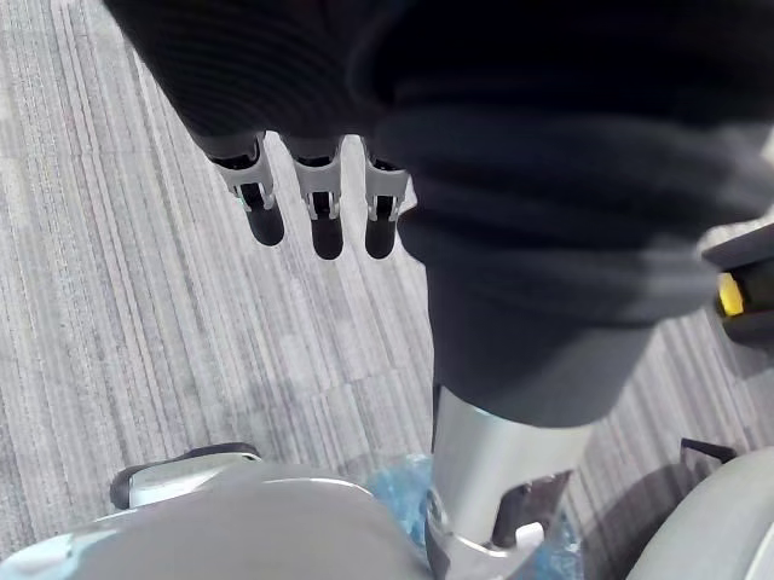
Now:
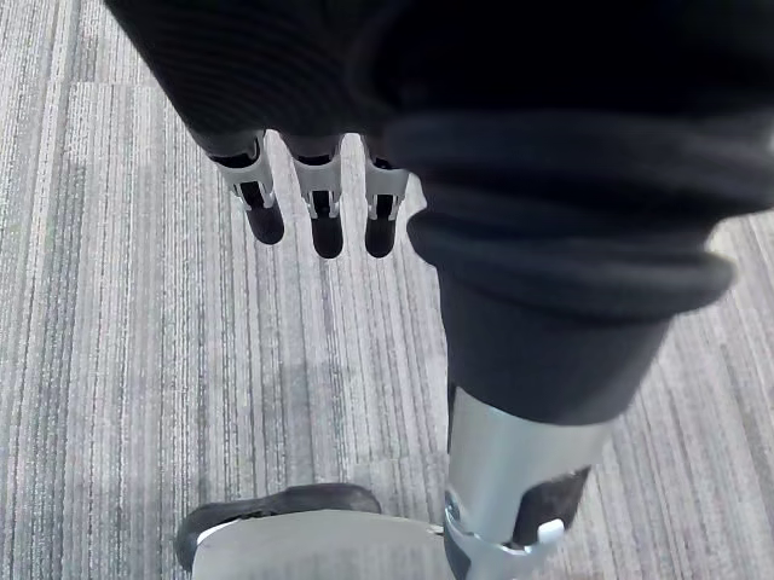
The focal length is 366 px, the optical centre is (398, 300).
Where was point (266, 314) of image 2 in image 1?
[150, 328]
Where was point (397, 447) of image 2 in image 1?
[268, 403]
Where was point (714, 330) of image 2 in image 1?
hidden
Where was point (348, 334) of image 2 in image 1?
[220, 332]
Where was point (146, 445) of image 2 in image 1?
[73, 437]
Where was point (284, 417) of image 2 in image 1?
[179, 399]
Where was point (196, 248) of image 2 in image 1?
[80, 287]
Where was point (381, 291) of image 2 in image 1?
[242, 297]
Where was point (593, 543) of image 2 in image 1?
[410, 435]
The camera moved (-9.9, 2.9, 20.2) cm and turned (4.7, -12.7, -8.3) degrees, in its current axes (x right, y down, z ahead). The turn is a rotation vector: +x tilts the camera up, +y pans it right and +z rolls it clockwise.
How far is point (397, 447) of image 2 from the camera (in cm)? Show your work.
Same point in image 1: (268, 403)
Lens distortion: small
Without the rotation = (268, 403) rotated by (-4.7, 12.7, 8.3) degrees = (337, 416)
Shift in x = 337 - 397 = -60 px
Pixels from centre = 337 - 398 = -61 px
Depth = (focal length · move right - pixels from centre · move ahead) / shift = (366 · (-9.9) - (-61) · 20.2) / (-60) = (-3623.4 - (-1232.2)) / (-60) = -2391.2 / (-60) = 39.9 cm
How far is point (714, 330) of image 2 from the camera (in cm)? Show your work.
Same point in image 1: hidden, so can't triangulate
Estimated depth ≈ 54.2 cm
